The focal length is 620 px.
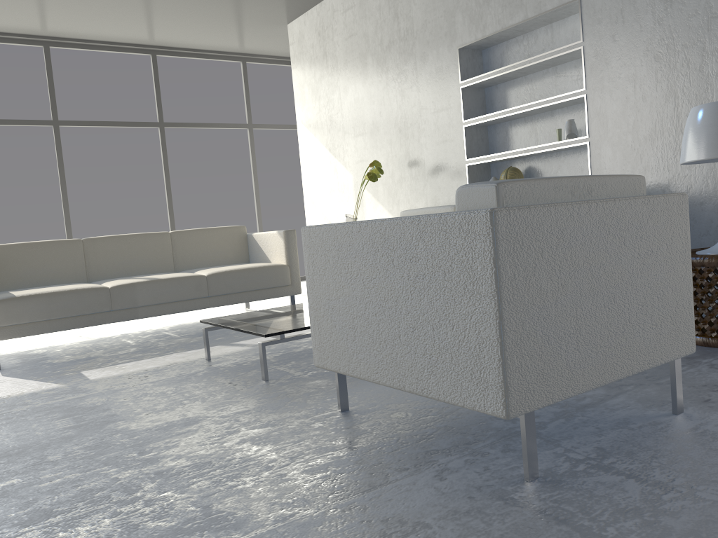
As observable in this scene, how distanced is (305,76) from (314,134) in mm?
539

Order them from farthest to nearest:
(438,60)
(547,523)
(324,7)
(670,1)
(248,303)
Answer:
(324,7) → (248,303) → (438,60) → (670,1) → (547,523)

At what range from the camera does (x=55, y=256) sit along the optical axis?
388 cm

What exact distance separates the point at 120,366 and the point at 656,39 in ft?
9.91

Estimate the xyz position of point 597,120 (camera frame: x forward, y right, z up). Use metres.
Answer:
(3.27, 1.26, 0.78)

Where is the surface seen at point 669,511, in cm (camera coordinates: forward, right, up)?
(116, 58, -45)

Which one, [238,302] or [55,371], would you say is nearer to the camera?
[55,371]

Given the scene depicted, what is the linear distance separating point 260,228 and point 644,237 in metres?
5.55

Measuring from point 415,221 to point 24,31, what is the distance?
5319 millimetres

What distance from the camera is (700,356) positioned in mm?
2256

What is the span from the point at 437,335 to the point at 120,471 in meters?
0.91

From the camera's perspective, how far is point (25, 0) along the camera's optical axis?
4.72 m

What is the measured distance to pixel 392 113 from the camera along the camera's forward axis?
4678 millimetres

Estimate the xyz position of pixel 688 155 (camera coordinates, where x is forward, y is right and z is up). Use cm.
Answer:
(242, 128, 44)

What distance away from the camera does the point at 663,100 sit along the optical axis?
2972 mm

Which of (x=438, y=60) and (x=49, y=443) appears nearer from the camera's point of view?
(x=49, y=443)

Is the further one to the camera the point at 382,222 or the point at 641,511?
the point at 382,222

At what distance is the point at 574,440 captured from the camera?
1.56 m

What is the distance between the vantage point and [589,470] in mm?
1373

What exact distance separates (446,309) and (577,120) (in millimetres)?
2652

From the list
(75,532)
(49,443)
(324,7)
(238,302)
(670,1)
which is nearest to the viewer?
(75,532)

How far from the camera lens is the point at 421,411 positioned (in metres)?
1.90

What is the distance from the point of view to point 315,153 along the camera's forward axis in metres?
5.66
